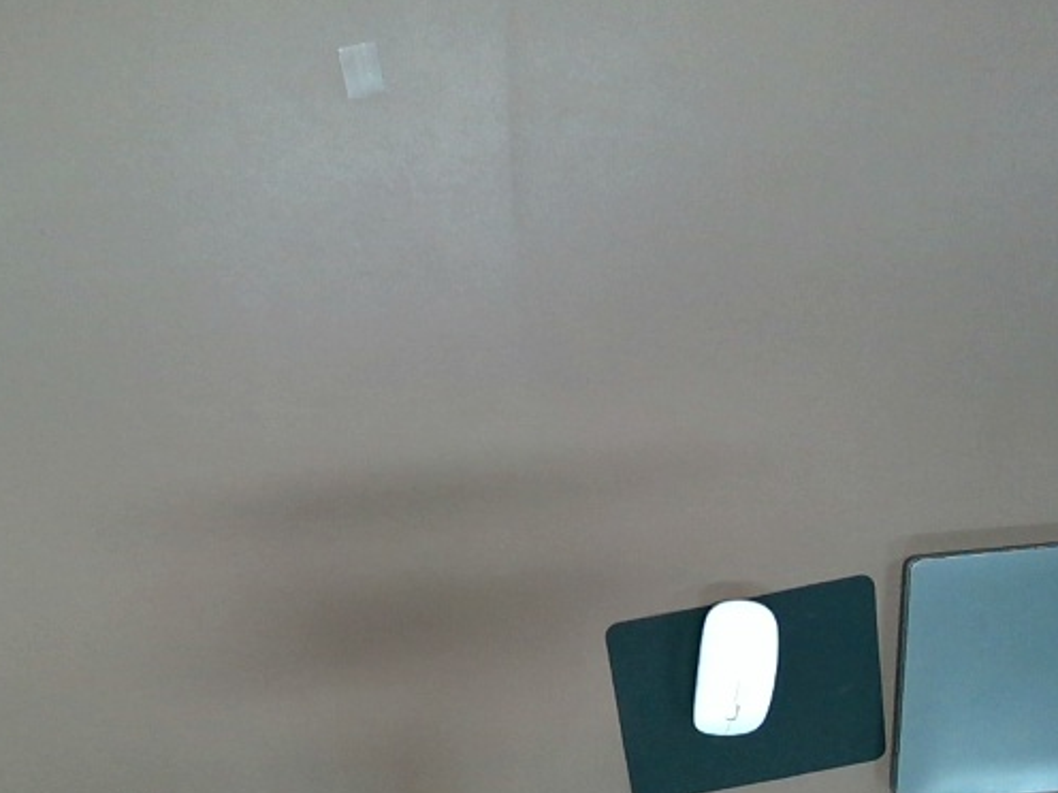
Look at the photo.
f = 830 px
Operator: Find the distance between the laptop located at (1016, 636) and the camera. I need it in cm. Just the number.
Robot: 62.5
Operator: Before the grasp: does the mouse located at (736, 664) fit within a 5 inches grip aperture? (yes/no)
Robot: Yes
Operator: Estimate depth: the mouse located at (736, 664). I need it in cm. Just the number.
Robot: 61.9
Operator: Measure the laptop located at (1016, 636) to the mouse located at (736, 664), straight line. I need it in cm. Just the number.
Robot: 21.7
